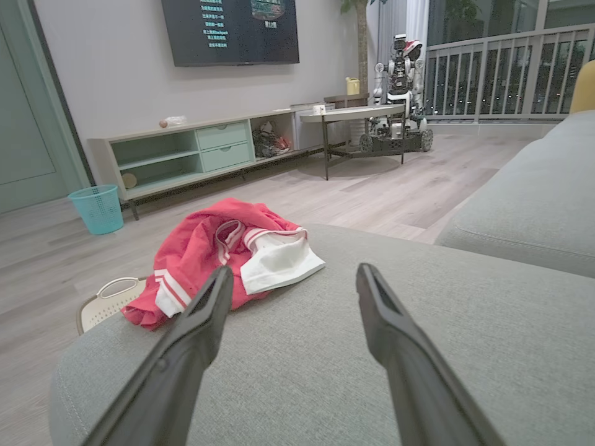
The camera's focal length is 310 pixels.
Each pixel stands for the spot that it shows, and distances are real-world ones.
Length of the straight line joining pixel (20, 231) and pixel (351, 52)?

351 centimeters

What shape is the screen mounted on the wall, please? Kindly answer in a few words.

A flat rectangle

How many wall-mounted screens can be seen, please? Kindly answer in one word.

One

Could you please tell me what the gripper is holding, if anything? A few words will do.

Nothing, it's empty

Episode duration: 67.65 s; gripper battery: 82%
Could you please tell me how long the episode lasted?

The episode lasted 67.65 s.

